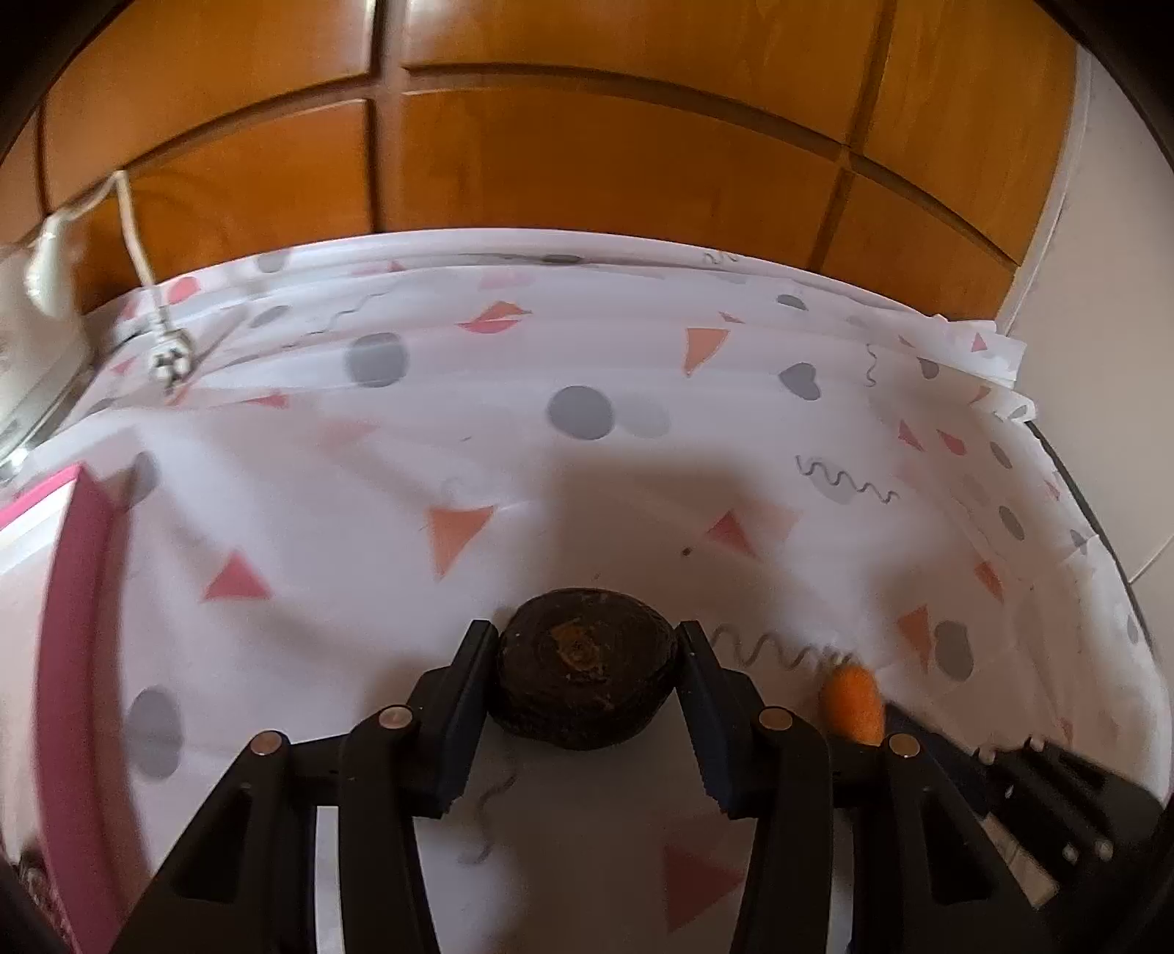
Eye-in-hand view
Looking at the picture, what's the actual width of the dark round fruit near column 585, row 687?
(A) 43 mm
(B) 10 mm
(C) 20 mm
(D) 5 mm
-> (A) 43 mm
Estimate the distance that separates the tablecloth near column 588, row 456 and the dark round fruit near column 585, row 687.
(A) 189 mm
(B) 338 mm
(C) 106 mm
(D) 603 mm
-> (C) 106 mm
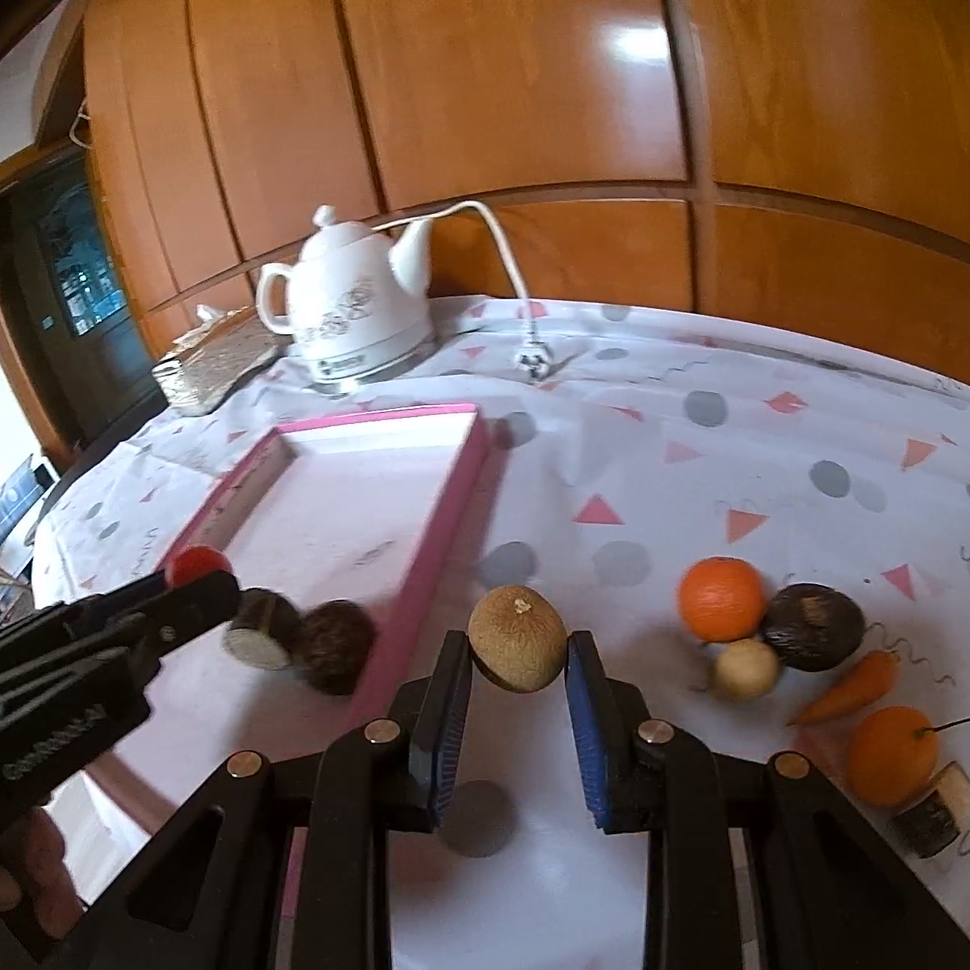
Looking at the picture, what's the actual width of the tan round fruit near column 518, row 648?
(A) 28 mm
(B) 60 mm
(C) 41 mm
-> (A) 28 mm
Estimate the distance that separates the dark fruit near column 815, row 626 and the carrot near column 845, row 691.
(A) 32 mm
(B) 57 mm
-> (A) 32 mm
